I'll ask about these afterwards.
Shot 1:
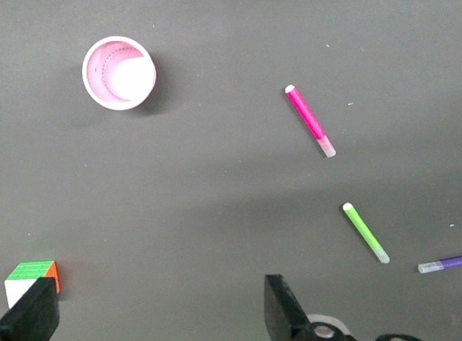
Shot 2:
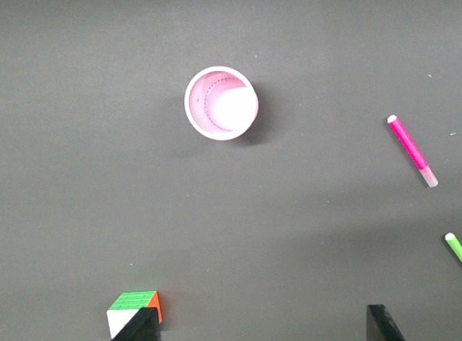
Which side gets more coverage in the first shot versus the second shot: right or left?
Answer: right
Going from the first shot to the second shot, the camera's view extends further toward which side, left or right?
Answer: left
